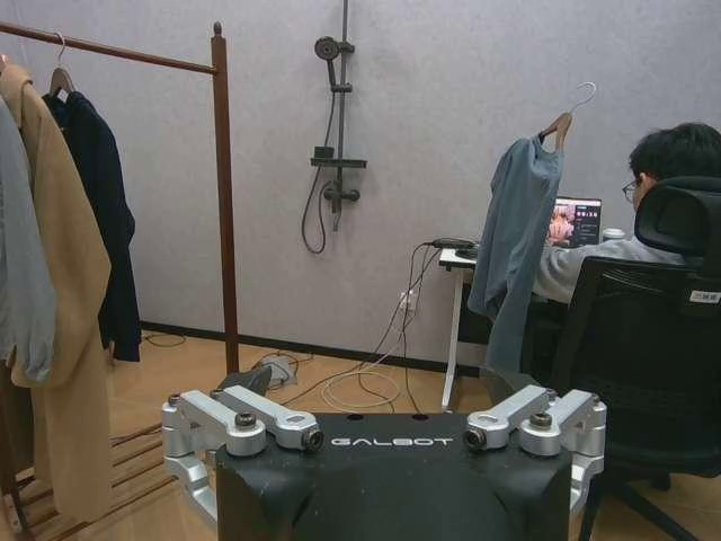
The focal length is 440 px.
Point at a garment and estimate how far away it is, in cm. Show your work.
Location: (88, 135)
Opposite edges: (73, 93), (137, 360)
Apparent size = √((137 - 73)² + (360 - 93)²) = 275 px
True size ≈ 71.4 cm
Depth = focal length · true size / apparent size = 440 · 71.4 / 275 = 114.2 cm
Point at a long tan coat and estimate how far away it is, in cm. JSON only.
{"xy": [71, 399], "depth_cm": 113.8}
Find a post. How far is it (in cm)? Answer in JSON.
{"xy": [219, 53], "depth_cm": 148.9}
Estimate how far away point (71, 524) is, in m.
1.319
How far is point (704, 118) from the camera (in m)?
1.870
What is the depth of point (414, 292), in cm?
240.7
